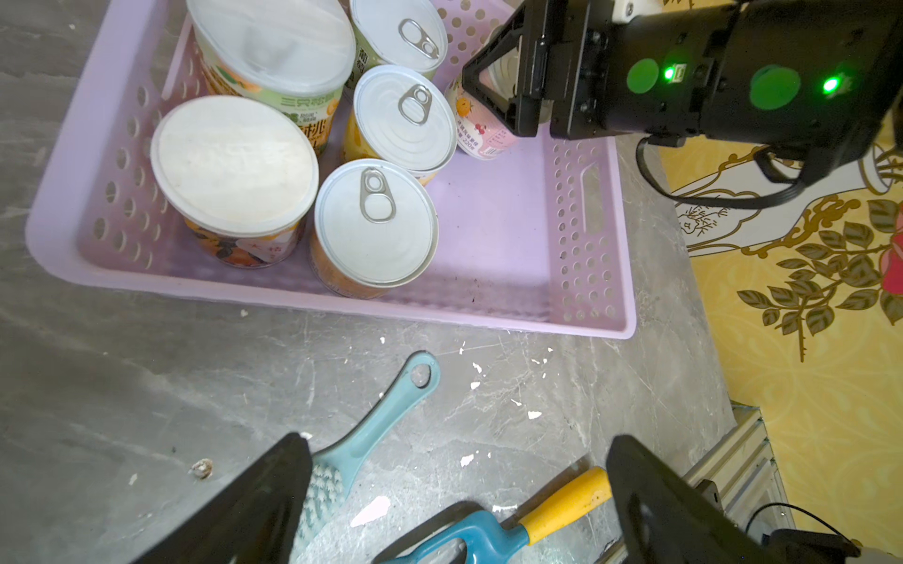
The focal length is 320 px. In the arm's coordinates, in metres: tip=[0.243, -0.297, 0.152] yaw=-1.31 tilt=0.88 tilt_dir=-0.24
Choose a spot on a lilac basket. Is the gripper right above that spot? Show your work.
Lilac basket: pixel (531, 263)
Spot straight below the gripper: (347, 404)
Gap right in the picture ≈ 0.177 m
Gap up in the picture ≈ 0.120 m
Picture right, in the arm's axes = (cos(yaw), sin(yaw)) = (cos(-1.31), sin(-1.31)) = (0.258, -0.966)
Picture up, in the arm's axes = (-sin(yaw), cos(yaw)) = (0.966, 0.258)
Move = gap right · picture right + gap up · picture up = 0.177 · (0.258, -0.966) + 0.120 · (0.966, 0.258) = (0.162, -0.140) m
Target = tip + move = (0.243, -0.297) + (0.162, -0.140) = (0.405, -0.437) m
Distance to move = √(0.162² + (-0.140)²) = 0.214 m
Lined up (within 0.02 m)? 0.214 ≥ 0.02, so no
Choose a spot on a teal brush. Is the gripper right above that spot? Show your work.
Teal brush: pixel (336, 461)
Spot straight below the gripper: (347, 404)
Gap right in the picture ≈ -0.004 m
Gap up in the picture ≈ -0.032 m
Picture right, in the arm's axes = (cos(yaw), sin(yaw)) = (cos(-1.31), sin(-1.31)) = (0.258, -0.966)
Picture up, in the arm's axes = (-sin(yaw), cos(yaw)) = (0.966, 0.258)
Move = gap right · picture right + gap up · picture up = -0.004 · (0.258, -0.966) + (-0.032) · (0.966, 0.258) = (-0.032, -0.004) m
Target = tip + move = (0.243, -0.297) + (-0.032, -0.004) = (0.211, -0.301) m
Distance to move = √((-0.032)² + (-0.004)²) = 0.032 m
Lined up (within 0.02 m)? 0.032 ≥ 0.02, so no
